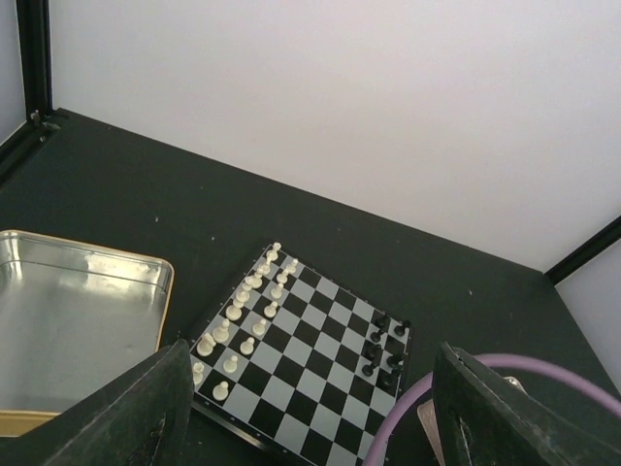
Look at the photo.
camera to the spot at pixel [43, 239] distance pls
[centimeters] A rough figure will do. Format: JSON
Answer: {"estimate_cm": 41}
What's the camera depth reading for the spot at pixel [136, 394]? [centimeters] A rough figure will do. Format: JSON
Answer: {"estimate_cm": 7}
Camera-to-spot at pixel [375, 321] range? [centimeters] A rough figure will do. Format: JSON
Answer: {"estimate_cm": 58}
